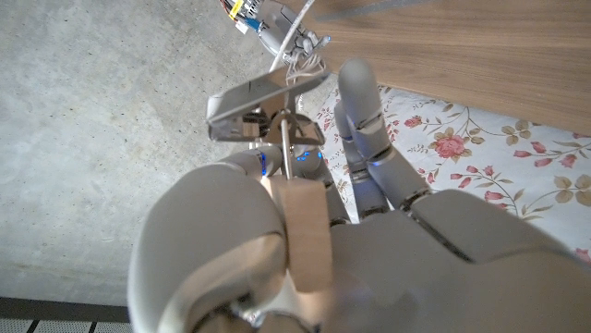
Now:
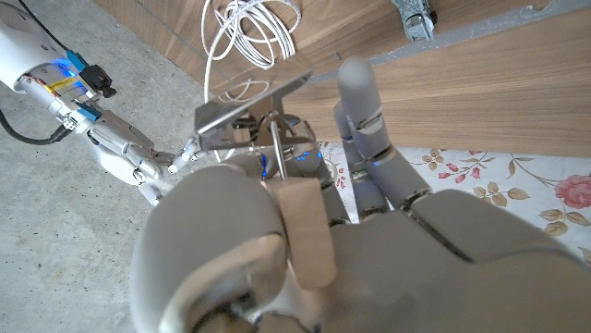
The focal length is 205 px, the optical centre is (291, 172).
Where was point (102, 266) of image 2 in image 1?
[167, 155]
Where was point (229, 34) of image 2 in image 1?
out of view
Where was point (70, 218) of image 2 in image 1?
[146, 108]
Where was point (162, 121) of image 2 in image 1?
[225, 30]
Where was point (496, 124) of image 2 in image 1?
out of view
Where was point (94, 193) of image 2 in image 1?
[164, 91]
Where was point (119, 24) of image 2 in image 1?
out of view
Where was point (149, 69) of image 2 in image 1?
out of view
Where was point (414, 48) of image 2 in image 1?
out of view
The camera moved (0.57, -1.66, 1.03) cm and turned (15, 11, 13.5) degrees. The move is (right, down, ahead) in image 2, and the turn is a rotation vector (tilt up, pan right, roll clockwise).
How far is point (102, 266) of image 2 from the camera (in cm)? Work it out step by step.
In image 1: (167, 155)
Lens distortion: small, but non-square pixels can throw off triangulation
Depth ≈ 70.7 cm
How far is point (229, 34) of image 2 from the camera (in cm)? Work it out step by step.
In image 1: out of view, so can't triangulate
Depth ≈ 44.3 cm
